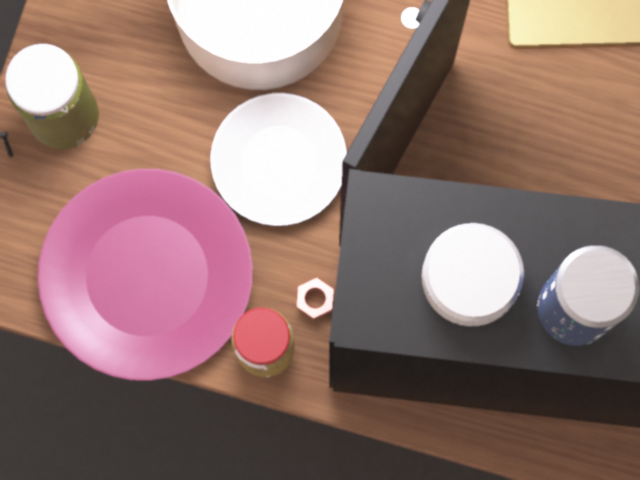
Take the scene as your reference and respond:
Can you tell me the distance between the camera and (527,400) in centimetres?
162.6

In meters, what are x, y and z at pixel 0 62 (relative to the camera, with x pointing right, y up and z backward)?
(-0.524, 0.291, -2.617)

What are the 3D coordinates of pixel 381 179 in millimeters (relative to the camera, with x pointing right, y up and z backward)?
(54, 53, -1407)

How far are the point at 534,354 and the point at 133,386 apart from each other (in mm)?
1242

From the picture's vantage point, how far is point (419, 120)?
70.75 inches

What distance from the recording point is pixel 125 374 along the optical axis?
69.42 inches

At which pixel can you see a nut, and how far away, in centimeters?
(310,287), 178.1 centimeters

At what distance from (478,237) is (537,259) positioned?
6.6 centimetres

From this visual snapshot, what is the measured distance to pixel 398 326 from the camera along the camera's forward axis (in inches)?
54.42

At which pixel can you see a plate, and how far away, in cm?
(145,274), 180.1 cm

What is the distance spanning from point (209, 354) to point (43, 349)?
2.706 feet

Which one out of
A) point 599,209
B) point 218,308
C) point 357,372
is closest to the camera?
point 599,209

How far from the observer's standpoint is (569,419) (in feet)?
5.803

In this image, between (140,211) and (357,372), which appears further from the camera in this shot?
(140,211)

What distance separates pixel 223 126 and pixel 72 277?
0.792 feet

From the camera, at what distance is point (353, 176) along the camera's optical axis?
1.407 meters

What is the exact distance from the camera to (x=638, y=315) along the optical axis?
4.537ft

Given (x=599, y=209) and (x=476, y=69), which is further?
(x=476, y=69)

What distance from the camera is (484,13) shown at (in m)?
1.862
